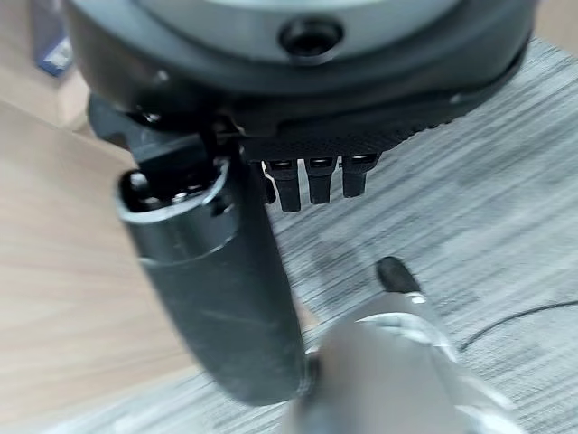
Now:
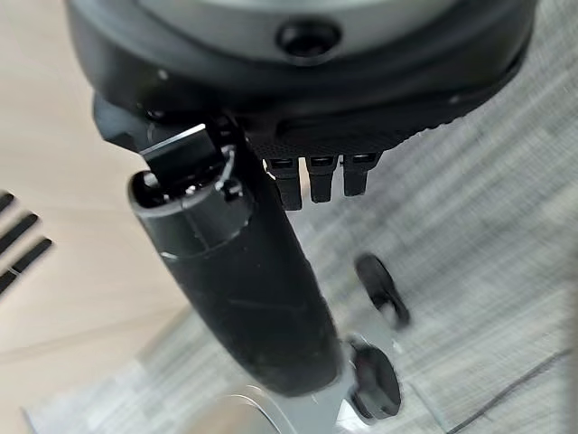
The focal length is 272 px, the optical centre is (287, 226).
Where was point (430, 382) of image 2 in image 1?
hidden
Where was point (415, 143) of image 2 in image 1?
hidden
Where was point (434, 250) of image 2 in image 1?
[308, 247]
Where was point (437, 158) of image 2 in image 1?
hidden
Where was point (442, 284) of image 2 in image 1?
[307, 277]
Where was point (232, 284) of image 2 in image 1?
on the gripper
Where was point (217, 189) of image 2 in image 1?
moved
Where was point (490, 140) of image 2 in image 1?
hidden
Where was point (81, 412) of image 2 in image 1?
out of view
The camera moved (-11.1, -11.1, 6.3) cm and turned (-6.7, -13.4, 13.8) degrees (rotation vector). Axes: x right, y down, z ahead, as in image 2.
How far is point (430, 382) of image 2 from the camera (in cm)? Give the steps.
Same point in image 1: hidden, so can't triangulate
Depth by eye ≈ 61.9 cm
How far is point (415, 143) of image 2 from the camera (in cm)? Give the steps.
Same point in image 1: hidden, so can't triangulate
Depth by eye ≈ 62.2 cm
